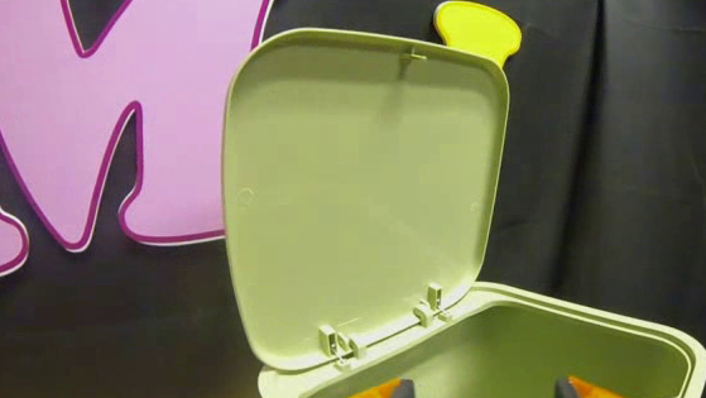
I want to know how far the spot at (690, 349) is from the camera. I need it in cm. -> 15.1 centimeters.
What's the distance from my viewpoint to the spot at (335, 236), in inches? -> 8.1 inches.
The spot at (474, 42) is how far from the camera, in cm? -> 44.4 centimeters.
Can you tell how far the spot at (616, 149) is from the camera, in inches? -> 25.4 inches.
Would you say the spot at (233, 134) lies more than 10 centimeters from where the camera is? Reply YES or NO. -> YES.
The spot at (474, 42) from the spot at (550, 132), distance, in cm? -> 25.4 centimeters.
